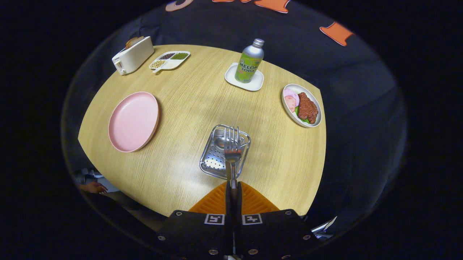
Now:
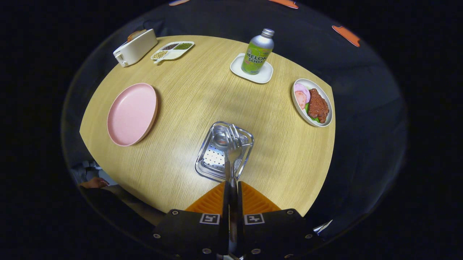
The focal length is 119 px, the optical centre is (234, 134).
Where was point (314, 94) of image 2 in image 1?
[303, 98]
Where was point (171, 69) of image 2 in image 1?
[170, 79]
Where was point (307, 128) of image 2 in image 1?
[298, 129]
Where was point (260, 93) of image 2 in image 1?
[253, 100]
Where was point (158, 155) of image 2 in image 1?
[160, 160]
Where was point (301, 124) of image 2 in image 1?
[292, 125]
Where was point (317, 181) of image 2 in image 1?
[313, 178]
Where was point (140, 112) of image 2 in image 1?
[142, 119]
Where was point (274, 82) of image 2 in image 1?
[265, 89]
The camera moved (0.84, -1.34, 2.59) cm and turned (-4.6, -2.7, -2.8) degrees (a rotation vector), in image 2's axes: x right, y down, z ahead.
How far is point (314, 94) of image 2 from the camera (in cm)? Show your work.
Match in image 1: (303, 98)
Lens distortion: too large to triangulate
Estimated depth ≈ 31.9 cm
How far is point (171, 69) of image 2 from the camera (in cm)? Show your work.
Match in image 1: (170, 79)
Lens distortion: too large to triangulate
Estimated depth ≈ 29.8 cm
